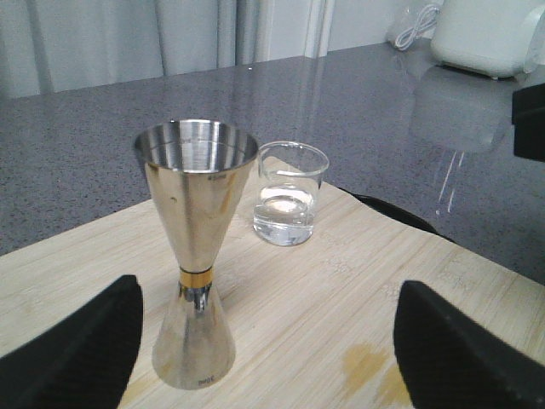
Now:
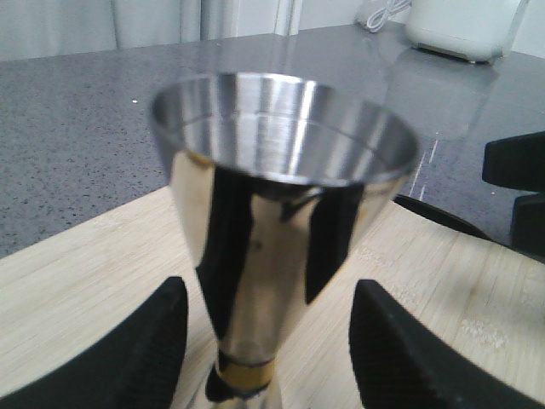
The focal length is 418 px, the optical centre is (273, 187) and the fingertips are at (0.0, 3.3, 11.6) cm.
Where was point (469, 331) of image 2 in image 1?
[386, 292]
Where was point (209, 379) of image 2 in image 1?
[178, 287]
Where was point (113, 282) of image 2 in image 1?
[139, 247]
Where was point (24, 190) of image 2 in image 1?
[85, 188]
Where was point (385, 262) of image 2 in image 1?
[337, 244]
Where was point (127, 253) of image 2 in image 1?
[150, 230]
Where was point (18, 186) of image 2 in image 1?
[81, 185]
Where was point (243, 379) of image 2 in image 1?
[189, 281]
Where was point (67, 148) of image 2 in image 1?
[118, 158]
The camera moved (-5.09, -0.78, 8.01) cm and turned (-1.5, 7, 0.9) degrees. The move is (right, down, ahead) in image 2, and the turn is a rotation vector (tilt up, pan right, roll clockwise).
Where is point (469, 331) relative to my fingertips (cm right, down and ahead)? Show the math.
Match in image 1: (386, 292)
Lens distortion: small
Without the rotation = (386, 292) rotated by (1.5, -7, -0.9) degrees = (334, 277)
Parallax in x = 334 - 469 = -135 px
Pixels from centre = 334 - 273 = 61 px
Depth = (focal length * move right - pixels from centre * move ahead) / parallax = (418 * (-5.09) - 61 * 8.01) / (-135) = (-2127.62 - 488.61) / (-135) = -2616.23 / (-135) = 19.4 cm
Right of the camera = (x - centre x) * depth / focal length = (469 - 273) * 19.4 / 418 = 9.1 cm
Down from the camera = (y - centre y) * depth / focal length = (331 - 187) * 19.4 / 418 = 6.7 cm
Offset = (right, down, depth) - fingertips = (9.1, 6.7, 19.4) - (0.0, 3.3, 11.6) = (9.1, 3.4, 7.8) cm
Is that point where the fingertips would close? no
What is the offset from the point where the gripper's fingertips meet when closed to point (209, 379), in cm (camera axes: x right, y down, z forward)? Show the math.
Match in image 1: (178, 287)
Lens distortion: small
Without the rotation = (178, 287) rotated by (1.5, -7, -0.9) degrees = (125, 281)
Parallax in y = 281 - 379 = -98 px
Pixels from centre = 281 - 187 = 94 px
Depth = (focal length * move down - pixels from centre * move ahead) / parallax = (418 * (-0.78) - 94 * 8.01) / (-98) = (-326.04 - 752.94) / (-98) = -1078.98 / (-98) = 11.0 cm
Right of the camera = (x - centre x) * depth / focal length = (209 - 273) * 11.0 / 418 = -1.7 cm
Down from the camera = (y - centre y) * depth / focal length = (379 - 187) * 11.0 / 418 = 5.1 cm
Offset = (right, down, depth) - fingertips = (-1.7, 5.1, 11.0) - (0.0, 3.3, 11.6) = (-1.7, 1.8, -0.6) cm
Is that point where the fingertips would close? maybe
